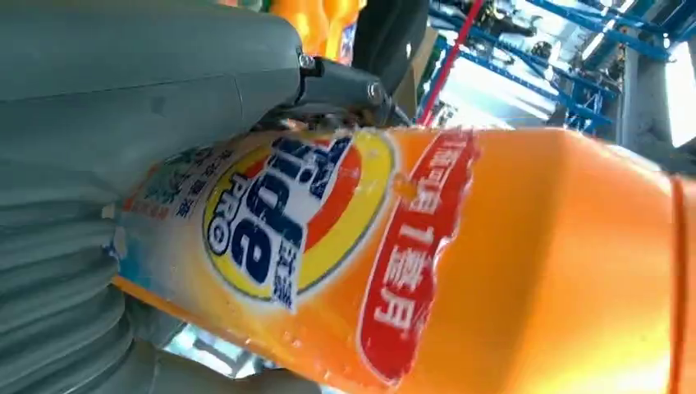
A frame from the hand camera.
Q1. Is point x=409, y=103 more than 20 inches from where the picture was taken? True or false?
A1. True.

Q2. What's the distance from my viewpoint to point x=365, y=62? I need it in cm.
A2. Roughly 67.5 centimetres.

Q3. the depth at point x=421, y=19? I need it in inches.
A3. Roughly 29.2 inches.

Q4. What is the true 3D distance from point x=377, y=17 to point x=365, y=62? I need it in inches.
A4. Roughly 3.3 inches.

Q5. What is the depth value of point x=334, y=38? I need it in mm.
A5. Roughly 485 millimetres.

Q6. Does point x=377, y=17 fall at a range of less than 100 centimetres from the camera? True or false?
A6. True.

